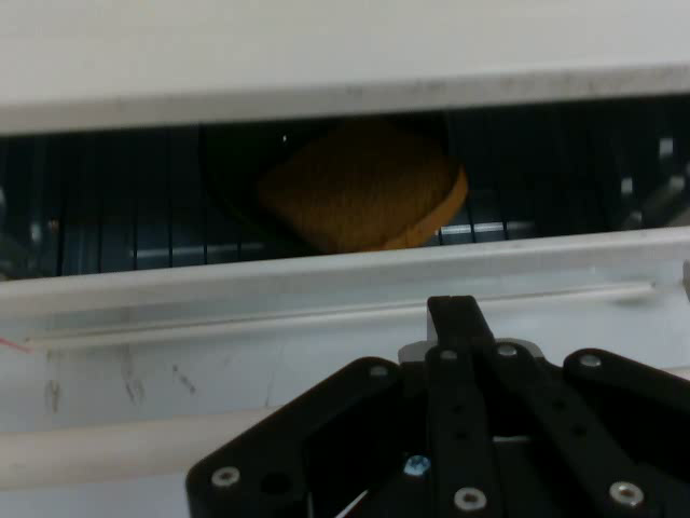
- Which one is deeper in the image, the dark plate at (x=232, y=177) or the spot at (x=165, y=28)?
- The dark plate at (x=232, y=177).
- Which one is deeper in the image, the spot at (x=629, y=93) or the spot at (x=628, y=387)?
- The spot at (x=629, y=93).
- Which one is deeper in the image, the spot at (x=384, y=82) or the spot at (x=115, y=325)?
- The spot at (x=115, y=325).
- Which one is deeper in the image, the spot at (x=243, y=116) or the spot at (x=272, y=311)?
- The spot at (x=272, y=311).
